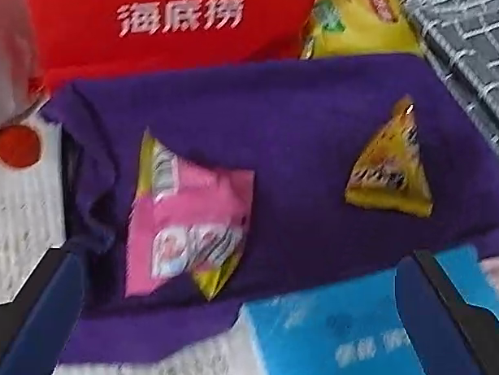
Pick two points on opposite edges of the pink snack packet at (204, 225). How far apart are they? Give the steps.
Physical span ~ 6.8 cm
Endpoints: (131, 214), (247, 232)
Span in the image = sqrt((247 - 131)**2 + (232 - 214)**2) = 117 px
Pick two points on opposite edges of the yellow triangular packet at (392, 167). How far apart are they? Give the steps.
Physical span ~ 8.5 cm
Endpoints: (386, 211), (403, 99)
Span in the image = sqrt((403 - 386)**2 + (211 - 99)**2) = 113 px
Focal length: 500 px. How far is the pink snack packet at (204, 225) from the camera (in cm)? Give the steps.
Distance from the camera = focal length * physical span / span in the image = 500 * 6.8 / 117 = 29.1 cm
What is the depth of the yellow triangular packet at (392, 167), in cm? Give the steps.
Distance from the camera = focal length * physical span / span in the image = 500 * 8.5 / 113 = 37.6 cm
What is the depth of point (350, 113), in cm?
43.4
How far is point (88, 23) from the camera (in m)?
0.355
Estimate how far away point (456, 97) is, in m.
0.431
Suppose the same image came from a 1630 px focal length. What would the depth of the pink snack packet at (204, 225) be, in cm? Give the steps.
Distance from the camera = focal length * physical span / span in the image = 1630 * 6.8 / 117 = 94.7 cm
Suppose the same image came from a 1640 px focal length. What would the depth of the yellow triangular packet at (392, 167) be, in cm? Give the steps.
Distance from the camera = focal length * physical span / span in the image = 1640 * 8.5 / 113 = 123.4 cm
